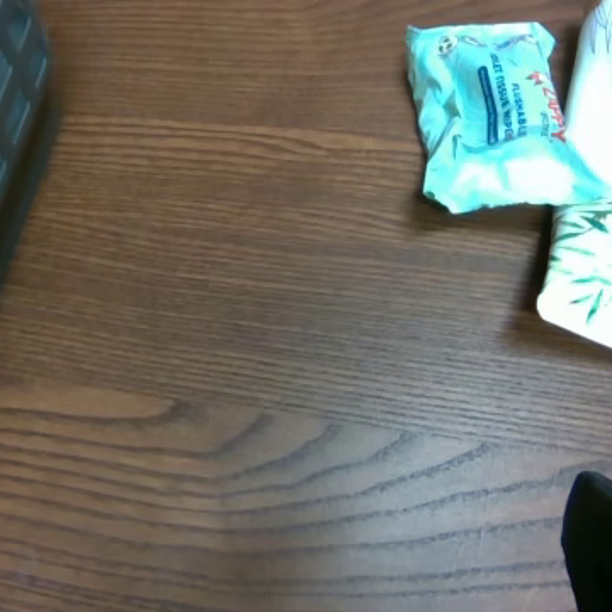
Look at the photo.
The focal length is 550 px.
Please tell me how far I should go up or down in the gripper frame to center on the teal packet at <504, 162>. up by 21 mm
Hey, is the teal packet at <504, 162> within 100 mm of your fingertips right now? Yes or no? no
